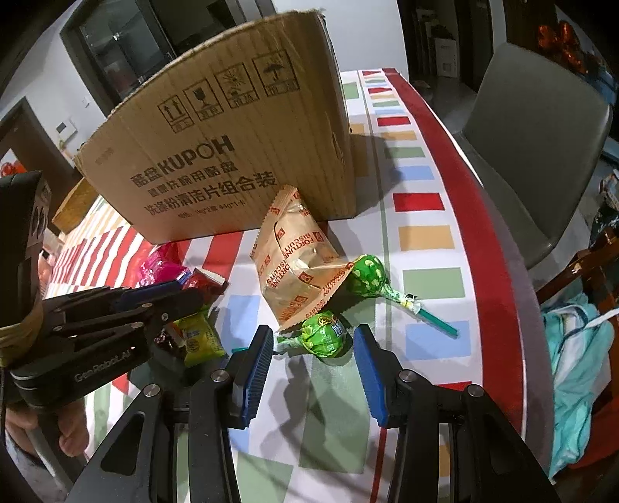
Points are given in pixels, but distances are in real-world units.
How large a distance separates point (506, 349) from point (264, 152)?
7.51 inches

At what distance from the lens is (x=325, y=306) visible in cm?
15.2

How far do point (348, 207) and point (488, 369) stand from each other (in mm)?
146

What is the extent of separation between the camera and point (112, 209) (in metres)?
0.384

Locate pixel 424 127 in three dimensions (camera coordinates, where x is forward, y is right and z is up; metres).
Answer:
(0.229, 0.134, 0.168)

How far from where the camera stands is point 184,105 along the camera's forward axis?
3.79 inches

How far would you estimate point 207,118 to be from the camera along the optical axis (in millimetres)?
106

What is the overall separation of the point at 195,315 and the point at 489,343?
7.73 inches

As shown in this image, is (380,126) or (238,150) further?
(380,126)

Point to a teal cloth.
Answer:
[580,368]

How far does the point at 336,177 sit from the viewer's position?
5.66 inches

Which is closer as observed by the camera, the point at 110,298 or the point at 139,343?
the point at 139,343

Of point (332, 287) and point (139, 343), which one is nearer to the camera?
point (139, 343)

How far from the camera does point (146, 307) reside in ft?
0.369

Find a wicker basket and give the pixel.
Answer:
(72,205)

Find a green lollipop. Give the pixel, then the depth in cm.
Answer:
[327,337], 11.8 cm

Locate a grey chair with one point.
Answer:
[534, 128]

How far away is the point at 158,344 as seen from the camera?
0.158 m

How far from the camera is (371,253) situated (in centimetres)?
16.3

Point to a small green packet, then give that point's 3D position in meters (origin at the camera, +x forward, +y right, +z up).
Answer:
[199,341], at (0.145, -0.078, -0.051)

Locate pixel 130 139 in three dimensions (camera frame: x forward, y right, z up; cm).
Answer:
(11.0, -12.5, 8.7)

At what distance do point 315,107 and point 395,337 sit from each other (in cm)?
13.4
